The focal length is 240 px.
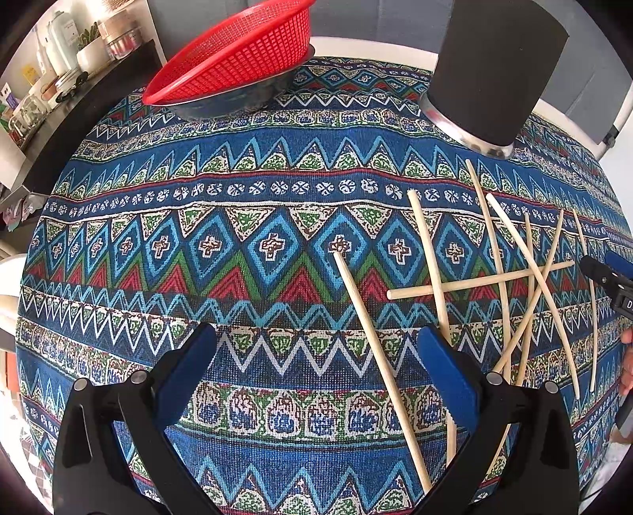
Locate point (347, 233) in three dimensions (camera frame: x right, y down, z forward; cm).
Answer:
(1.8, -1.4, 13.5)

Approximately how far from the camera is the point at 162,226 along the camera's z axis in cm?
13.8

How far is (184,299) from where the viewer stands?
0.118 meters

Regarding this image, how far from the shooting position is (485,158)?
0.556 feet

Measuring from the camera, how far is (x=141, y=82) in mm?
251

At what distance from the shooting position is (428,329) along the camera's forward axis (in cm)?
10.1

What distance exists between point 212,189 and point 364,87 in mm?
185

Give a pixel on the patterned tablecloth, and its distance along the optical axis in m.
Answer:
(237, 222), 0.139 m

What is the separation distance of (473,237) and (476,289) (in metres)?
0.036

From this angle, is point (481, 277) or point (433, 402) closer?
point (433, 402)

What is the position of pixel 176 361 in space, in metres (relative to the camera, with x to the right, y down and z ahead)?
(-0.052, 0.039, 0.074)

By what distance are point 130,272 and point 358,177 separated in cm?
16.2

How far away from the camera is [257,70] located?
0.428ft

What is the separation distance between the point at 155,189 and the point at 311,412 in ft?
0.597

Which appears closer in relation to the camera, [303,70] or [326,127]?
[326,127]

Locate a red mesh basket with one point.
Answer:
[237, 60]

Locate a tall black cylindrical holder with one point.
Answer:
(495, 71)

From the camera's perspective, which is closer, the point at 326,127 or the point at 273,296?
the point at 273,296

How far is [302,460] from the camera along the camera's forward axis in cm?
8.8

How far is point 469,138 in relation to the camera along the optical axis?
0.170 meters
